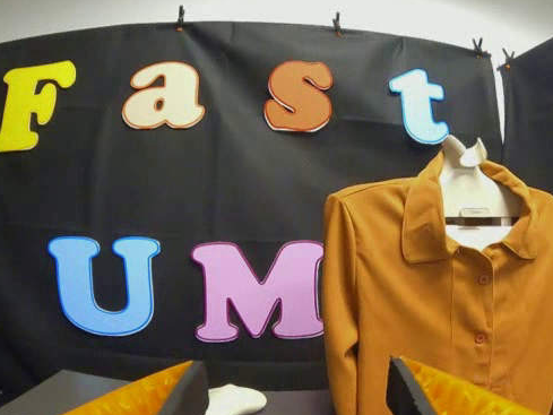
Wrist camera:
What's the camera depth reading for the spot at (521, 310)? Approx. 0.434 metres.
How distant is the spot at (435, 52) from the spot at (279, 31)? Approx. 0.564 metres.
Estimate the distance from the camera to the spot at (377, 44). Approx. 1.091 metres.
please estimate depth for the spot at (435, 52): Approx. 1.128 metres.
